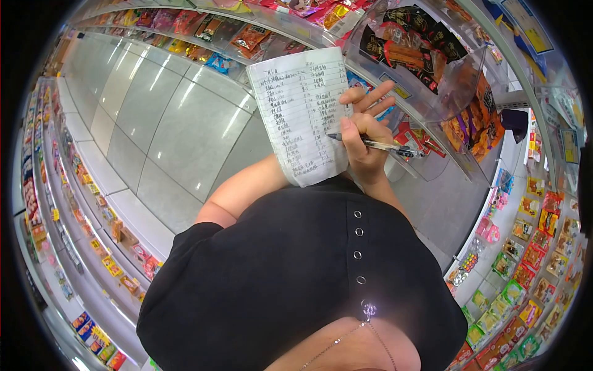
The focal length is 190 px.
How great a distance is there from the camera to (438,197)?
124.5 cm

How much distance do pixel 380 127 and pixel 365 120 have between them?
0.069 feet

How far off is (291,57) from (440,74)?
1.309 ft

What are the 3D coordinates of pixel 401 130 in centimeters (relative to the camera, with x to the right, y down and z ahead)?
(37.2, -22.2, 62.0)

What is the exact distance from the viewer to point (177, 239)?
8.70 inches

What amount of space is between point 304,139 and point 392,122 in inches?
20.83

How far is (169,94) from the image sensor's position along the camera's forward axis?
1.112 metres

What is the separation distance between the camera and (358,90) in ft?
0.789

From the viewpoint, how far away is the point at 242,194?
0.297m

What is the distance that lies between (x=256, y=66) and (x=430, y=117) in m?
0.412

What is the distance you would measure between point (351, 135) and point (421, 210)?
4.600 feet

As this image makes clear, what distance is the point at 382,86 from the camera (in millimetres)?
226

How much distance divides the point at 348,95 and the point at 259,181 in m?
0.190

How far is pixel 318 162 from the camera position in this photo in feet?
0.917

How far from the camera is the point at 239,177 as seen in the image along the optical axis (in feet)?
1.007

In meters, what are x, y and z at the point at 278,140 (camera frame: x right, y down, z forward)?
(-0.032, -0.066, 0.250)

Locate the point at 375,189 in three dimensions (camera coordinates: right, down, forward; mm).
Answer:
(117, 0, 287)

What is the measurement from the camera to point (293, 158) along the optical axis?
0.874 feet
